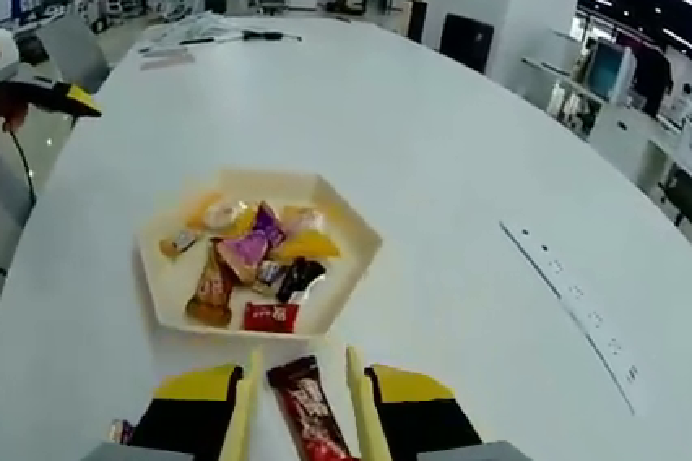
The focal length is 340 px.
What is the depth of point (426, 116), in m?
0.633
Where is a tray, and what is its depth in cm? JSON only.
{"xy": [173, 276], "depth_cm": 28.5}
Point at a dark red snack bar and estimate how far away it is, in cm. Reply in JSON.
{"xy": [273, 317], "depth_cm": 24.3}
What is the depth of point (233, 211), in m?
0.320
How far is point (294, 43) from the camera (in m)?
1.052
